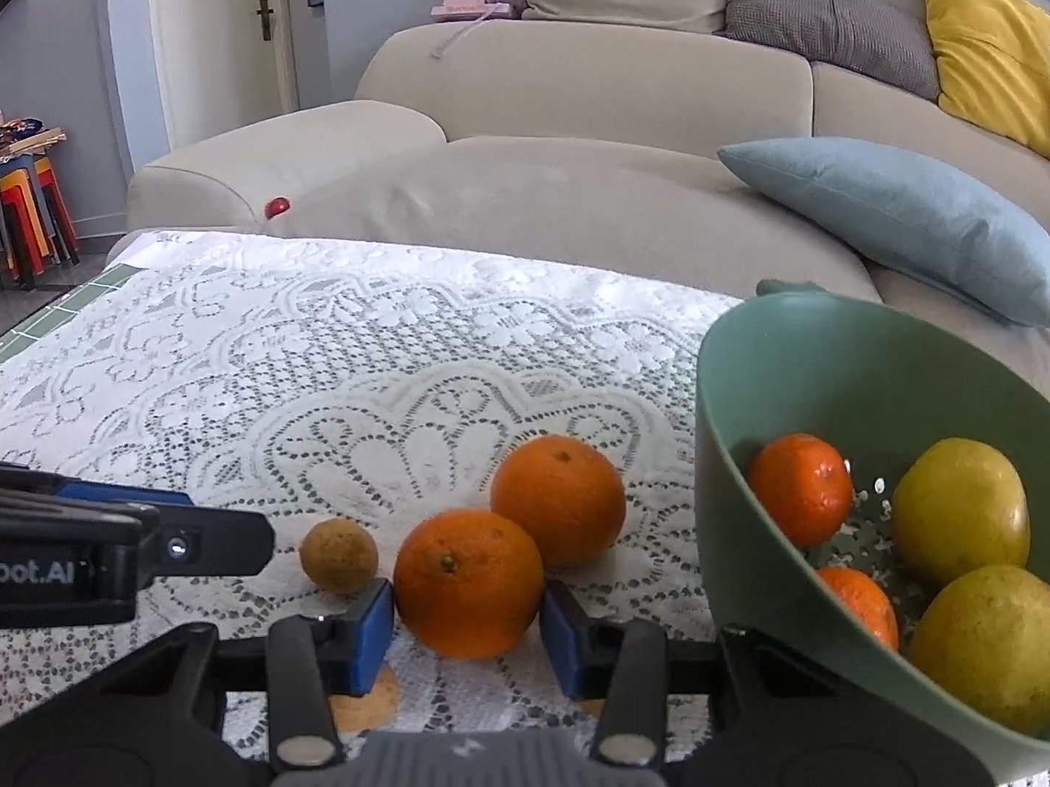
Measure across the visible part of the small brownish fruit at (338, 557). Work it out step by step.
True size ≈ 2.7 cm
Edges: (309, 579), (371, 535)
Apparent size = sqrt((371 - 309)^2 + (579 - 535)^2) = 76 px
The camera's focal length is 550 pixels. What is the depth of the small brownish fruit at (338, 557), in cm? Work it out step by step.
Depth = focal length * true size / apparent size = 550 * 2.7 / 76 = 19.5 cm
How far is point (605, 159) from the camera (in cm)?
65.8
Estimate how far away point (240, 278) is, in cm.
42.5
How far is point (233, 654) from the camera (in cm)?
8.3
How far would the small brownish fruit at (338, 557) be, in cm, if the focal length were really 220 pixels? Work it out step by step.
Depth = focal length * true size / apparent size = 220 * 2.7 / 76 = 7.8 cm
